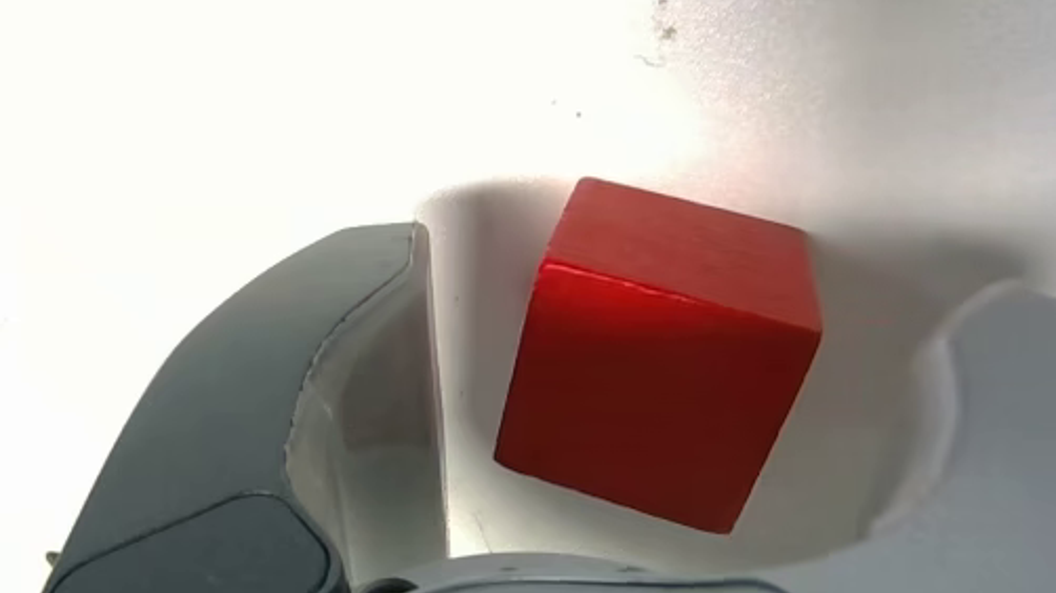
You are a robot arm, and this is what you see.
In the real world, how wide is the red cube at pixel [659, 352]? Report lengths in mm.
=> 40 mm
